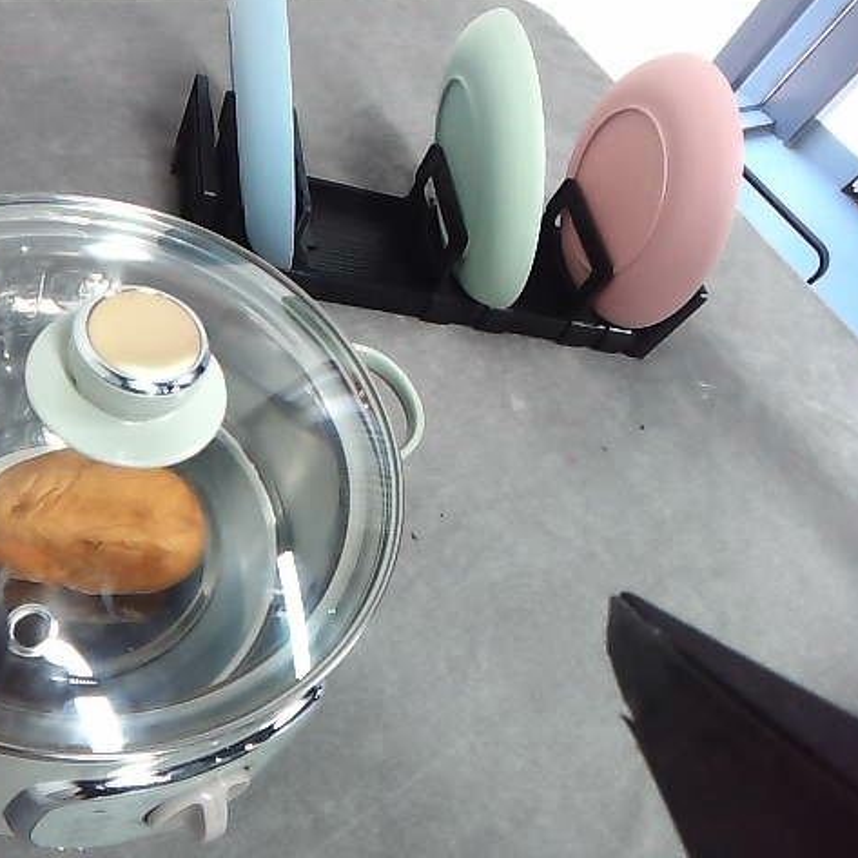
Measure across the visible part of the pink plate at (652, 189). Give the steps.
Physical size ≈ 19.4 cm
Opposite edges: (629, 327), (675, 55)
Apparent size = √((675 − 629)² + (327 − 55)²) = 276 px
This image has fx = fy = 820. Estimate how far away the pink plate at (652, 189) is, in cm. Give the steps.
Distance = focal length × physical size ÷ apparent size = 820 × 19.4 ÷ 276 = 57.6 cm
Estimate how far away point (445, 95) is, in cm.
59.8
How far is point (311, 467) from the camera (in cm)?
40.0
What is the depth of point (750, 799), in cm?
8.7
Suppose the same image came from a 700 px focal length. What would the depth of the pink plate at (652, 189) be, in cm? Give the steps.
Distance = focal length × physical size ÷ apparent size = 700 × 19.4 ÷ 276 = 49.2 cm
